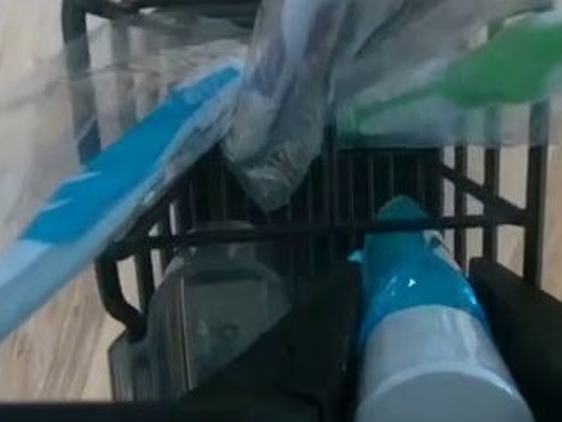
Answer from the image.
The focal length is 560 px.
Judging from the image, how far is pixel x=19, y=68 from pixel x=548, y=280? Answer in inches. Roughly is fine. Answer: 8in.
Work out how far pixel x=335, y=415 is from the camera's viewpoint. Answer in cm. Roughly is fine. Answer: 7cm.
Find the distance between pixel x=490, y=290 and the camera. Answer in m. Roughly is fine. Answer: 0.09m.
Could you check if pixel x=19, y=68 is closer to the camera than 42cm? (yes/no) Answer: Yes.
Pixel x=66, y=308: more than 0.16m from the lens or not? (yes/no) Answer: Yes.
